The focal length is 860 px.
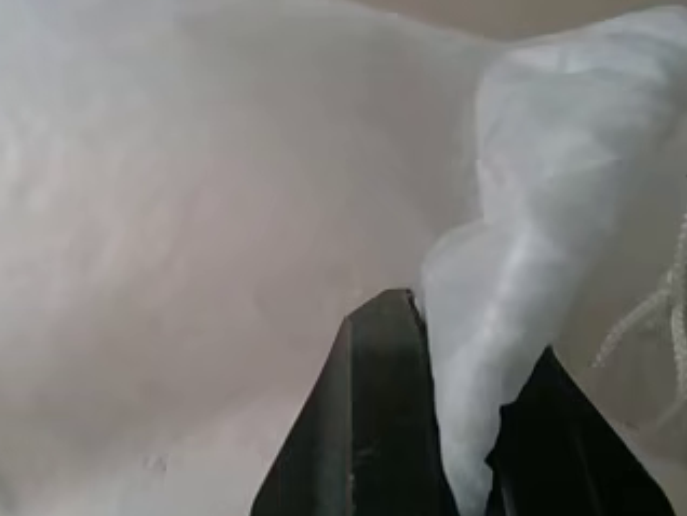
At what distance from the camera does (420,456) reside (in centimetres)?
6.3

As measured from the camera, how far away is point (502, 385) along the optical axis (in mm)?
67

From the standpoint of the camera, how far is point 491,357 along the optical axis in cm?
6.7

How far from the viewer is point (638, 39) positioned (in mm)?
103

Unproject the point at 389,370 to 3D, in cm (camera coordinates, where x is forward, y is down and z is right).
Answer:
(7.0, 0.9, 0.4)

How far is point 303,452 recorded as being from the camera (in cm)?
6.5

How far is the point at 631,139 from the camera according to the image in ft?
0.292

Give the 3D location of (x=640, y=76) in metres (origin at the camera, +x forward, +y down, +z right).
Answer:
(0.097, -0.021, 0.034)

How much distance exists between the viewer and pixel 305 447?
66mm

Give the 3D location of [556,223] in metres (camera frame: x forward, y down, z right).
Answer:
(0.075, -0.003, 0.019)

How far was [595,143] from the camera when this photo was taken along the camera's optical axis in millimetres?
86

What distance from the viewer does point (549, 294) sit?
70 mm
